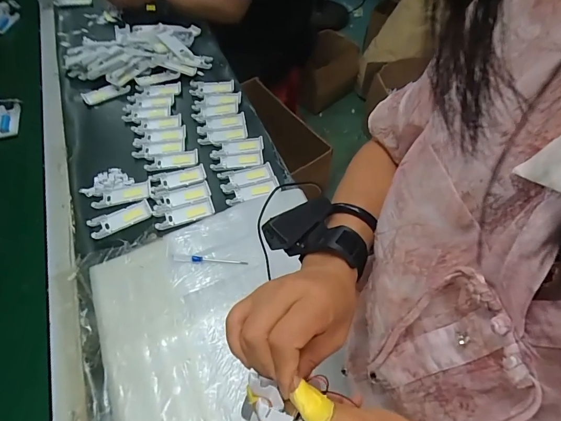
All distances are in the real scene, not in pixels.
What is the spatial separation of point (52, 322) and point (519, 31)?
0.64 metres

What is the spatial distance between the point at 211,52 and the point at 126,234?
1.787ft

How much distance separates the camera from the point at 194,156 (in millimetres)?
729

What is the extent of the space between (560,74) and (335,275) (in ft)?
0.65

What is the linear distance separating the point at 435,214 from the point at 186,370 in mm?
396

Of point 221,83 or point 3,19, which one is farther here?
point 3,19

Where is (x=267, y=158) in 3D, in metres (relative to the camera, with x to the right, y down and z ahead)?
(-0.026, -0.104, 0.724)

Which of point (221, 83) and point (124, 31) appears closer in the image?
point (221, 83)

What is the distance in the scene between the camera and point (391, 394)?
0.30 meters

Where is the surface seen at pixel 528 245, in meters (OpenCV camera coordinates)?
(0.142, 0.020, 0.206)

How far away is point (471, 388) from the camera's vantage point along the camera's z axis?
9.24 inches

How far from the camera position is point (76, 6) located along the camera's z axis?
1.06m

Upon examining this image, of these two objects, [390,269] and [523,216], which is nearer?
[523,216]

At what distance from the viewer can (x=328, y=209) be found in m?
0.36

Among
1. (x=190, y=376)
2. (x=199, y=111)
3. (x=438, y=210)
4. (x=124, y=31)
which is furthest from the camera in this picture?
(x=124, y=31)

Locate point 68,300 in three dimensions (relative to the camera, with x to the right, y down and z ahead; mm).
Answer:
(-323, 137, 551)

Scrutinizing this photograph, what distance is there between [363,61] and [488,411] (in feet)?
5.71

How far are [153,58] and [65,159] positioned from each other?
1.092ft

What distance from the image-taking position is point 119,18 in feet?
3.40

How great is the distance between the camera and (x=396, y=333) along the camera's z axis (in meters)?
0.29

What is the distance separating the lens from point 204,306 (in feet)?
1.79

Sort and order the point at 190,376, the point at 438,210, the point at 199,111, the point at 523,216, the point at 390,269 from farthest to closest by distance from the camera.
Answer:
the point at 199,111 > the point at 190,376 > the point at 390,269 > the point at 438,210 > the point at 523,216

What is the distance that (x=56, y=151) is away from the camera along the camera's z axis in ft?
2.36
